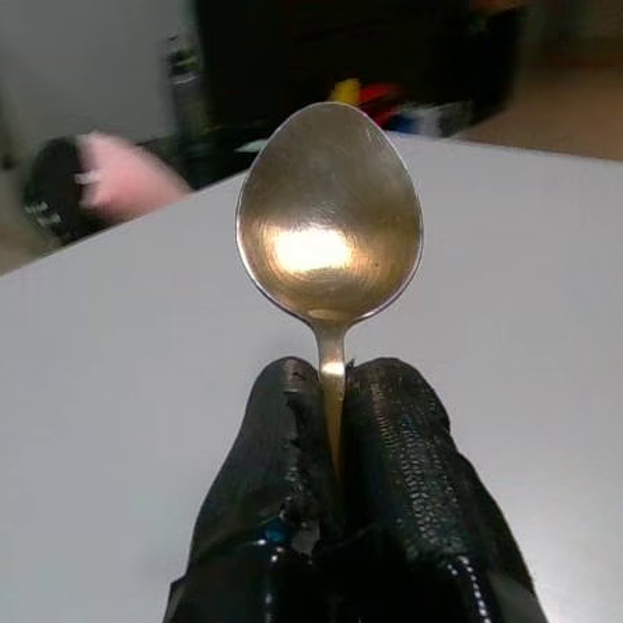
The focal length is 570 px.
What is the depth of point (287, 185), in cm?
12.5
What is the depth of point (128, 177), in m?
0.907
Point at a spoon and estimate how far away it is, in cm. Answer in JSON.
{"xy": [329, 216], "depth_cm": 12.3}
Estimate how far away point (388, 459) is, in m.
0.069
